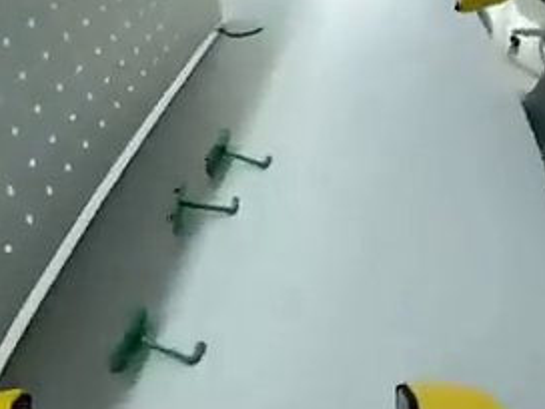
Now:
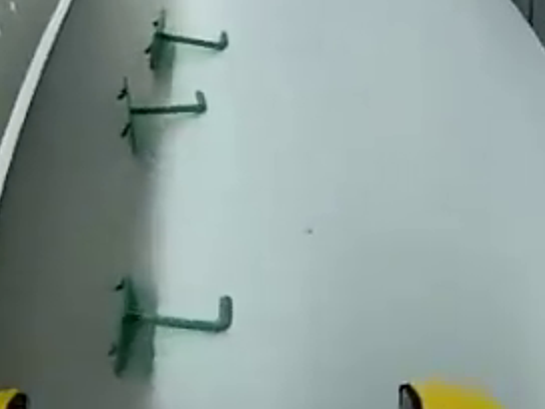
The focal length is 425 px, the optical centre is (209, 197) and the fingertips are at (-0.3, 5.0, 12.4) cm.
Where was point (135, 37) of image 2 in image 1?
[201, 149]
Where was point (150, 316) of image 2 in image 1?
[149, 341]
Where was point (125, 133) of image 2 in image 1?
[171, 218]
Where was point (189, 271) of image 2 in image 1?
[185, 320]
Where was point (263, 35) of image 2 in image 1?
[308, 155]
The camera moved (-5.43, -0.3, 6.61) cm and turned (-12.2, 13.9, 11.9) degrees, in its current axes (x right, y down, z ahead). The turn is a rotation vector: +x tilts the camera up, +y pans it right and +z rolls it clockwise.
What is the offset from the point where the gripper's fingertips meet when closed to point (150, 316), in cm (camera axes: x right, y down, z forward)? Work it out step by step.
Same point in image 1: (149, 341)
Lens distortion: small
Without the rotation = (149, 341) rotated by (12.2, -13.9, -11.9) degrees = (67, 271)
Parallax in x = 67 − 150 = -83 px
Pixels from centre = 67 − 209 = -142 px
Depth = (focal length × move right − pixels from centre × move ahead) ÷ parallax = (425 × (-5.43) − (-142) × 6.61) ÷ (-83) = (-2307.75 − (-938.62)) ÷ (-83) = -1369.13 ÷ (-83) = 16.5 cm
Right of the camera ≈ -2.4 cm
Down from the camera ≈ 4.8 cm
Offset = (right, down, depth) − fingertips = (-2.4, 4.8, 16.5) − (-0.3, 5.0, 12.4) = (-2.1, -0.2, 4.1) cm
Would closing now pinch that exact spot? no
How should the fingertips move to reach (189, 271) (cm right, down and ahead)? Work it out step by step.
Same point in image 1: (185, 320)
Lens distortion: small
Without the rotation = (185, 320) rotated by (12.2, -13.9, -11.9) degrees = (99, 242)
Parallax in x = 99 − 189 = -90 px
Pixels from centre = 99 − 209 = -110 px
Depth = (focal length × move right − pixels from centre × move ahead) ÷ parallax = (425 × (-5.43) − (-110) × 6.61) ÷ (-90) = (-2307.75 − (-727.1)) ÷ (-90) = -1580.65 ÷ (-90) = 17.6 cm
Right of the camera = (x − centre x) × depth ÷ focal length = (189 − 209) × 17.6 ÷ 425 = -0.8 cm
Down from the camera = (y − centre y) × depth ÷ focal length = (271 − 197) × 17.6 ÷ 425 = 3.1 cm
Offset = (right, down, depth) − fingertips = (-0.8, 3.1, 17.6) − (-0.3, 5.0, 12.4) = (-0.5, -1.9, 5.2) cm
Would closing now pinch that exact spot? no
